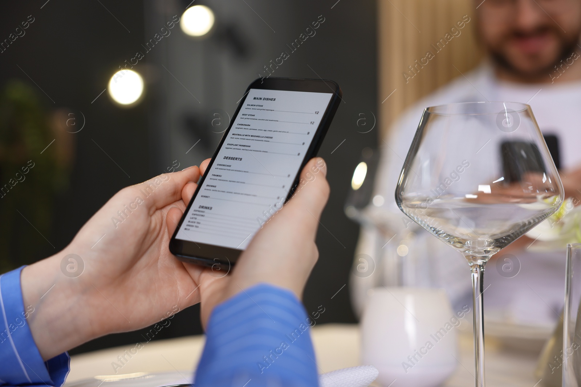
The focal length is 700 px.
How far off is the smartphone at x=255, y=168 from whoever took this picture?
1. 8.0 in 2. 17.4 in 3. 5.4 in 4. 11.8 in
2
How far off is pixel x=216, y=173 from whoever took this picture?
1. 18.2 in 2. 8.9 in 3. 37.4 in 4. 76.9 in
1
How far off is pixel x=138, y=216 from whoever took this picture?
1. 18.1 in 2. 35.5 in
1
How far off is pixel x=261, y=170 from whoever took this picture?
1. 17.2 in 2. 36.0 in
1
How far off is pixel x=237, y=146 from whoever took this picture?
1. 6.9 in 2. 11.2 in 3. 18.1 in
3
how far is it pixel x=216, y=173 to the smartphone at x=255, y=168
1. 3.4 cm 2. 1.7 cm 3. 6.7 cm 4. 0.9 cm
1
